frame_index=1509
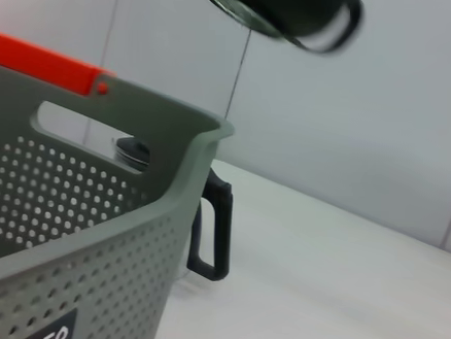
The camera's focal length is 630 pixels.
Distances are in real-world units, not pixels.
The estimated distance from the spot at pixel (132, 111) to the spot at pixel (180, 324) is 20 centimetres.
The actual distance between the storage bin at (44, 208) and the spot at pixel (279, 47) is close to 60 centimetres.
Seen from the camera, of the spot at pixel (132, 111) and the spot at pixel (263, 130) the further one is the spot at pixel (263, 130).
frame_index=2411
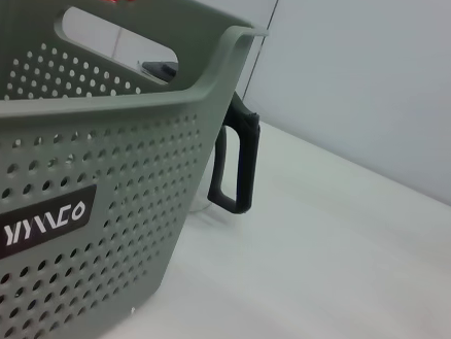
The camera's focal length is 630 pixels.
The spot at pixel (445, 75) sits 90 centimetres from the camera.
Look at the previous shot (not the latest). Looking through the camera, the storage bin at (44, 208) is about 50 centimetres away.
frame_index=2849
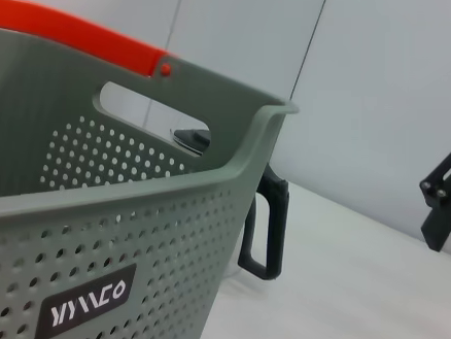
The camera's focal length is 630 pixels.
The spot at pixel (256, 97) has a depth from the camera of 42 centimetres.
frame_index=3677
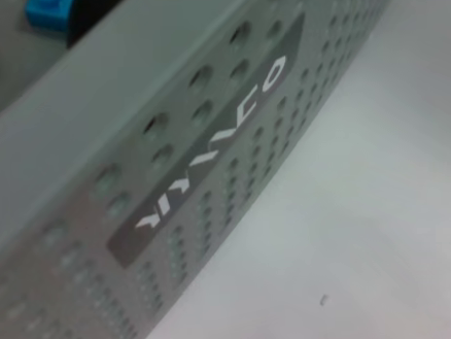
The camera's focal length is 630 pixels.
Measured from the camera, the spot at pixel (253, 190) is 19 centimetres away.
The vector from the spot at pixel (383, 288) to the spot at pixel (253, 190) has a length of 6 centimetres.
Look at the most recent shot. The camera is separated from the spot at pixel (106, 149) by 6 centimetres.
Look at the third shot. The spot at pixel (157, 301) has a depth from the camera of 33 centimetres.
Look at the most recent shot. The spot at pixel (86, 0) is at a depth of 18 centimetres.
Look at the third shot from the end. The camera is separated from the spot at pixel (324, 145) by 100 centimetres.
